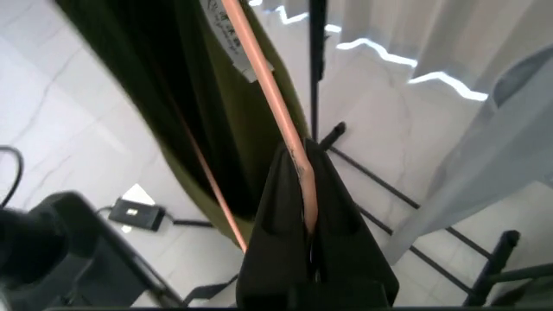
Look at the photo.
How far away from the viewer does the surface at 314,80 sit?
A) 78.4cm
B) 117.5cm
A)
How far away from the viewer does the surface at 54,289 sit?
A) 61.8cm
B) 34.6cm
B)
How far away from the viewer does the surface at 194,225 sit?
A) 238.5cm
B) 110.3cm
B)
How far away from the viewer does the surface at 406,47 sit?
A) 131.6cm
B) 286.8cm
A)
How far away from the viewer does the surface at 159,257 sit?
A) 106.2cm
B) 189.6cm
A)
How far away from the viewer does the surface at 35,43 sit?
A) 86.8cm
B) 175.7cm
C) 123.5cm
B)
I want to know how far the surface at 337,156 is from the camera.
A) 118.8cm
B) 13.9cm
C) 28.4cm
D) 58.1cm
A)
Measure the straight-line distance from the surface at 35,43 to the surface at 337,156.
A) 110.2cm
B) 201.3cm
B)
